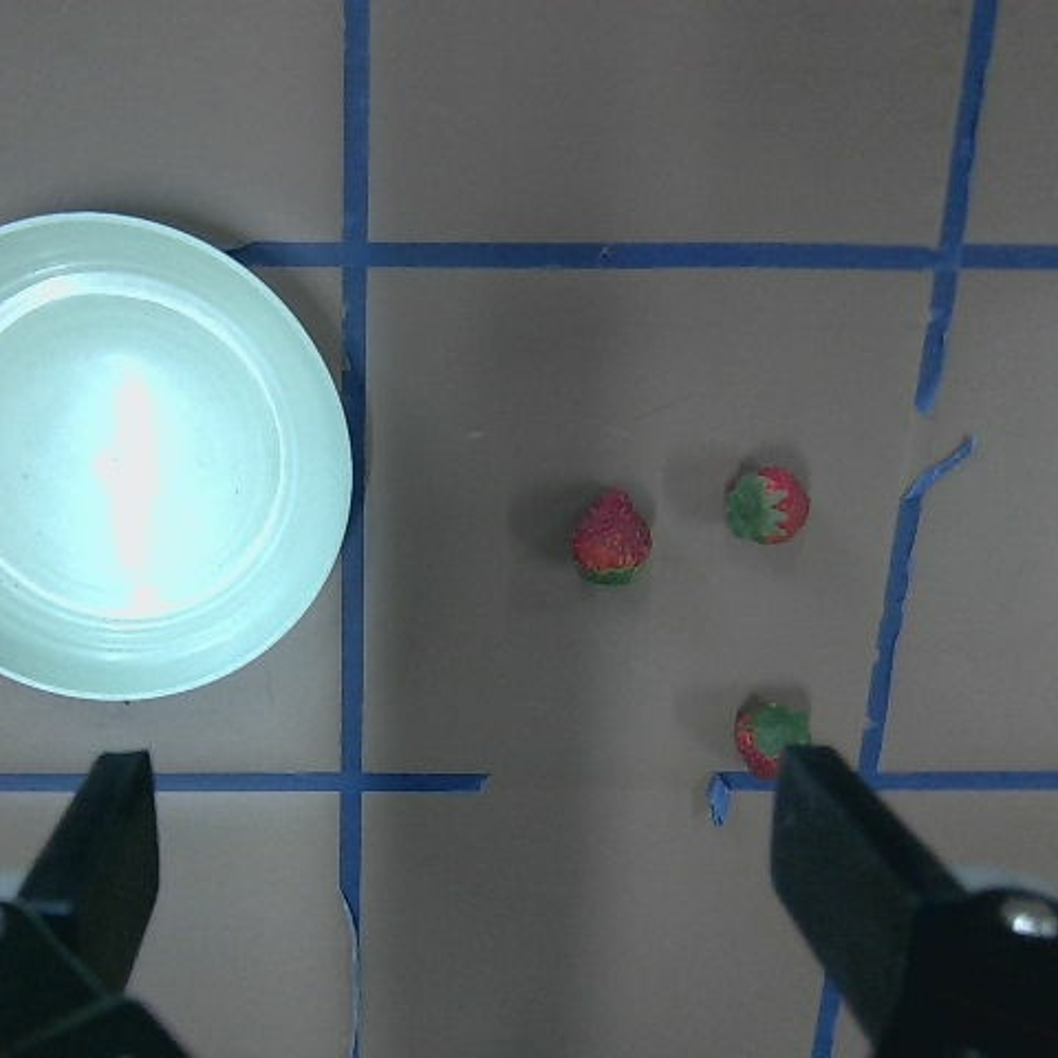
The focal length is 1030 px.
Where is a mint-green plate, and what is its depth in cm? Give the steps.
Pixel: (102, 450)
Edges: (100, 214), (100, 697)
Apparent size = 697 − 214 = 483 px
Real size ≈ 19.6 cm
Depth = focal length × real size ÷ apparent size = 1030 × 19.6 ÷ 483 = 41.8 cm
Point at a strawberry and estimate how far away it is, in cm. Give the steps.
Pixel: (613, 541)
Edges: (582, 570), (639, 514)
Apparent size = √((639 − 582)² + (570 − 514)²) = 80 px
Real size ≈ 3.3 cm
Depth = focal length × real size ÷ apparent size = 1030 × 3.3 ÷ 80 = 42.5 cm
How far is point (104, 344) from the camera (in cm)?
41.3
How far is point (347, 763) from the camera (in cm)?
47.4
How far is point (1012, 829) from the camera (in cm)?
48.8
